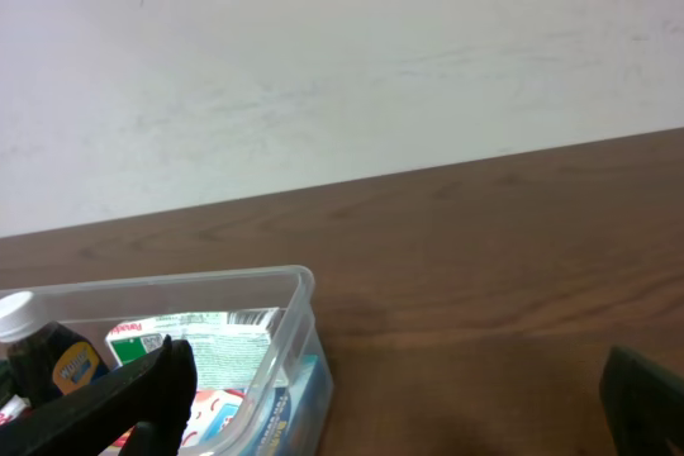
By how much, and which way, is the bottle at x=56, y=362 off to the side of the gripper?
left 9.2 inches

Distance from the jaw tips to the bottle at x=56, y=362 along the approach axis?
~5.5 inches

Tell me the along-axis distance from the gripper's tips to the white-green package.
~5.4 inches

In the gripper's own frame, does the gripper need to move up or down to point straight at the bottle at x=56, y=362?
down

